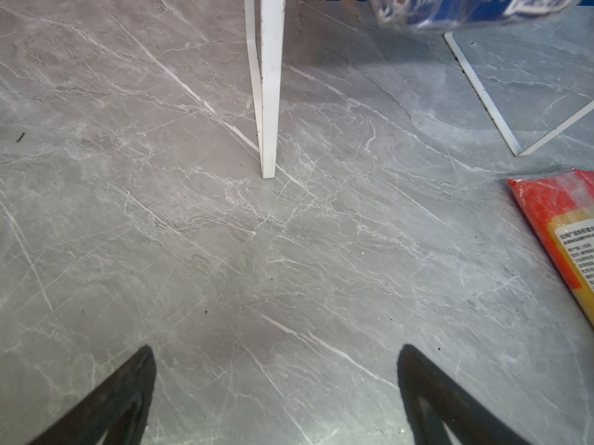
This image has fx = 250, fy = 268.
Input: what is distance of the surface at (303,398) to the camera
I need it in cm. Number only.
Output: 18.5
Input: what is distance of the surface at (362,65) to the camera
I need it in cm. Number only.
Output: 33.4
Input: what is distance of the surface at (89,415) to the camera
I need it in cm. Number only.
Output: 6.0
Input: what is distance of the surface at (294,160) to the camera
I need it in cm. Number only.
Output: 26.4
